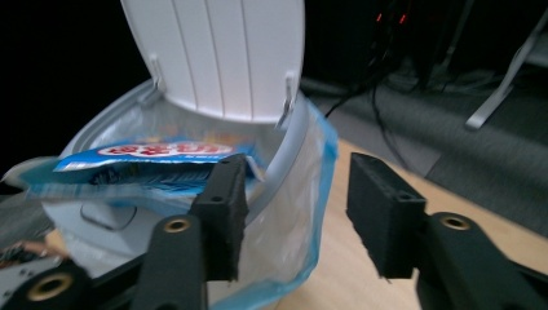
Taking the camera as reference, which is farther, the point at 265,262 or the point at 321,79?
the point at 321,79

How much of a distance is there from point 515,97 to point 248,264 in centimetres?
212.0

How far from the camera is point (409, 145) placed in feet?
4.803

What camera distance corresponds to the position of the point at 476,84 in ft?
5.761

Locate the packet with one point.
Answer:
(151,160)

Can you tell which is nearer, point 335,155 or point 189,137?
point 335,155

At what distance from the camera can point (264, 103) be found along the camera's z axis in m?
0.263

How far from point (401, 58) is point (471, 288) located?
2.216 m

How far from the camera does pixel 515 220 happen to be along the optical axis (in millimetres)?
1126

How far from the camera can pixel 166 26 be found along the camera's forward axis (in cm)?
25.2

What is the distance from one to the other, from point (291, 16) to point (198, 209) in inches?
7.01

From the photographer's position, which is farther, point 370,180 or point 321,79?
point 321,79

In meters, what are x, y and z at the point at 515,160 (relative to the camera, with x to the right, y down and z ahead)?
(1.158, 0.029, 1.336)

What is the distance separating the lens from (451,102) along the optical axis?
168.3cm

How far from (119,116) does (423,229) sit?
278mm

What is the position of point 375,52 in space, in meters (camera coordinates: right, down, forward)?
(0.640, -0.644, 1.758)

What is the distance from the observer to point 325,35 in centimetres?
165.2

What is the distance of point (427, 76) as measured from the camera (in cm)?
153.0
